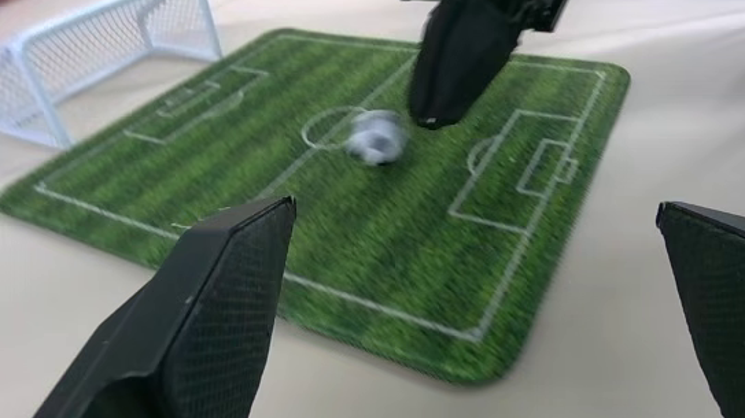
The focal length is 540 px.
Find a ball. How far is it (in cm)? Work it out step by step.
Position in the image: (373, 140)
Edges: (347, 137), (406, 137)
Apparent size = 406 - 347 = 59 px
Actual size: about 2.5 cm
Depth = focal length * actual size / apparent size = 540 * 2.5 / 59 = 22.9 cm
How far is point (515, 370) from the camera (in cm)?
14.5
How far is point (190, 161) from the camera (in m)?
0.24
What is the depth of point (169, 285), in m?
0.07
